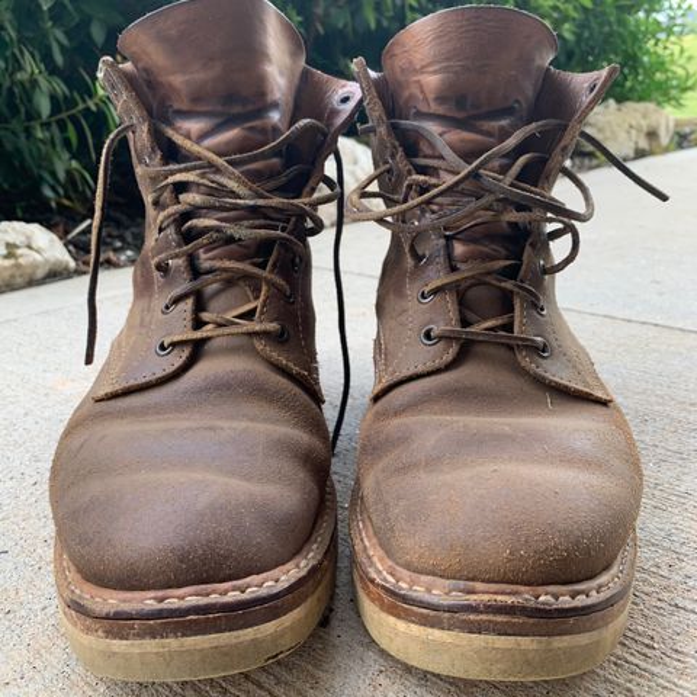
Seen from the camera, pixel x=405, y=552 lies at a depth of 44.8 cm.
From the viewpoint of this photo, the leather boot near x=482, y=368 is 52.0 cm away.
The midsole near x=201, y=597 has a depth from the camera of 42.8 cm.
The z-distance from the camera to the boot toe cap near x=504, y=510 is 44.2 cm.
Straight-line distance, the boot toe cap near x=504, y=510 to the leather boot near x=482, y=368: 9.3 cm.
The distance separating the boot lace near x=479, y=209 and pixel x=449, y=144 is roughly 3.7 cm.
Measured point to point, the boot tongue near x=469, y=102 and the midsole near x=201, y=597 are 26.1 cm apart.
